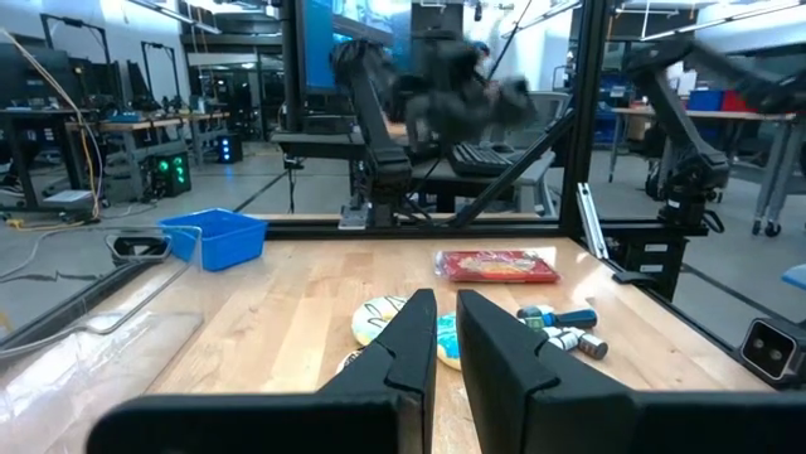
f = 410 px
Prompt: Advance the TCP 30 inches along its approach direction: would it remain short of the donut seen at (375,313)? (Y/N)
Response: N

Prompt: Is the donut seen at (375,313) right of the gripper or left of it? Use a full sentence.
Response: To bring the tool in line with the donut seen at (375,313), nudge it left.

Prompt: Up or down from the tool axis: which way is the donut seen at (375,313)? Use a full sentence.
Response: In the gripper frame, pointing straight at the donut seen at (375,313) requires the gripper to move down.

